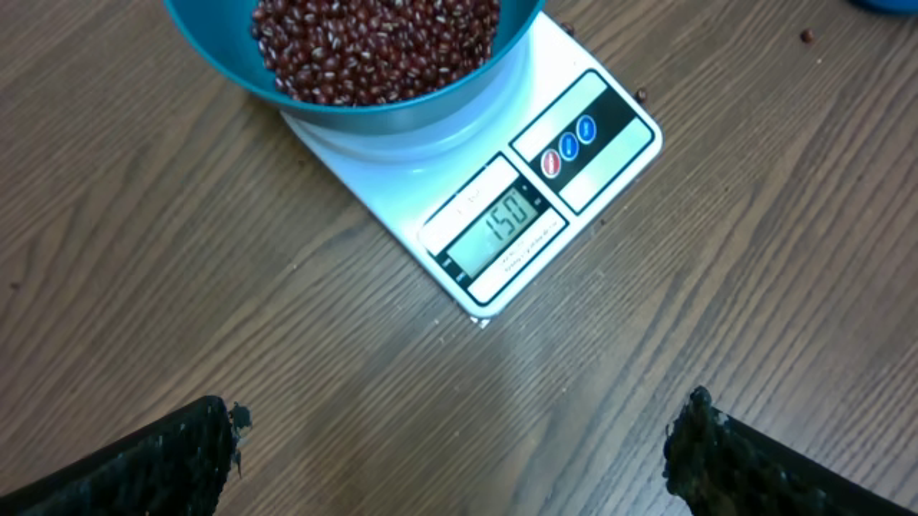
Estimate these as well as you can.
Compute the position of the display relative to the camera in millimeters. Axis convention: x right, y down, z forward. (28, -25, 256)
